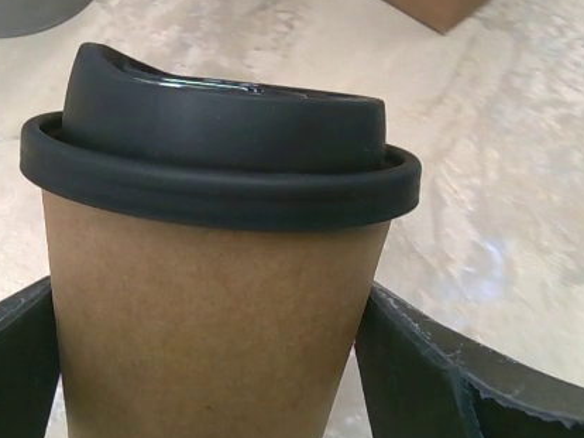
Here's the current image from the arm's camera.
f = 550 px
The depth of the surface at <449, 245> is 25.2 centimeters.
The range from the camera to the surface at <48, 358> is 11.0 centimeters.
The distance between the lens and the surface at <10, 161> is 26.3 centimeters.
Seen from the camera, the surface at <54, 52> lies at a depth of 30.6 centimeters.
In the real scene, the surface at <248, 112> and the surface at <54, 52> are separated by 26.1 centimeters, point to point.
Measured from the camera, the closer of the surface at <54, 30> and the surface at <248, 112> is the surface at <248, 112>.
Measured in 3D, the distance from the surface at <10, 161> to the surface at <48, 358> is 18.7 centimeters.
